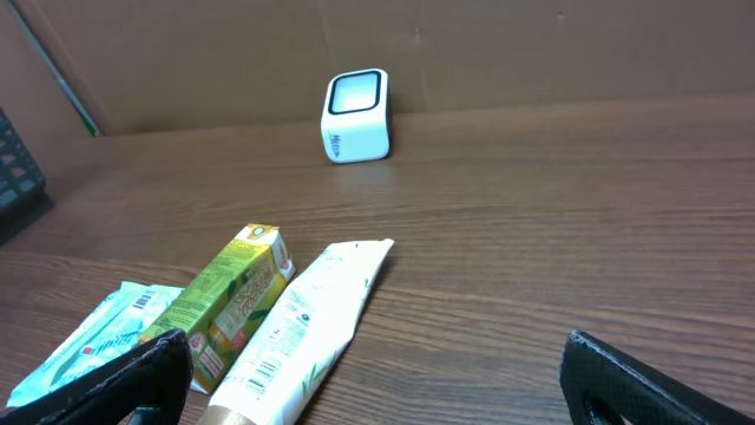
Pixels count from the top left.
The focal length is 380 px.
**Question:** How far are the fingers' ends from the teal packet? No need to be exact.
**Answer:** 326 mm

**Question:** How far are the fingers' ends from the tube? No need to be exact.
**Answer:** 192 mm

